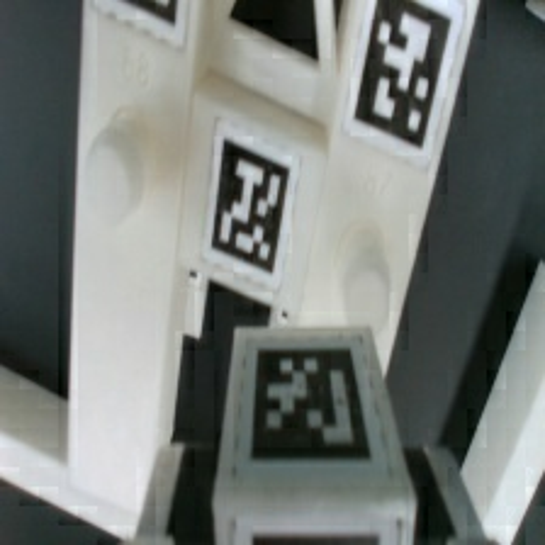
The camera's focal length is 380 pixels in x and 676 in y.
Pixel x=225, y=164 is how far from the camera, in centimeters?
Answer: 11.5 cm
Give me the direct distance from pixel x=524, y=103 to pixel x=130, y=190. Report lengths in centimeters.
Answer: 20.1 cm
What's the range from the camera to pixel x=295, y=307, in centimeters?
Answer: 12.4 cm
In terms of distance from the camera, does pixel x=130, y=190 exceed pixel x=23, y=120? Answer yes or no.
Answer: No
How far from the camera would you say pixel x=509, y=392 is, in centimeters?
Answer: 22.8 cm
Say the depth of pixel x=524, y=103. Report lengths in centimeters.
Answer: 20.3 cm
Please compute the straight-line distance between pixel x=509, y=392 and pixel x=295, y=307. Report lengths in centimeters.
Answer: 17.2 cm
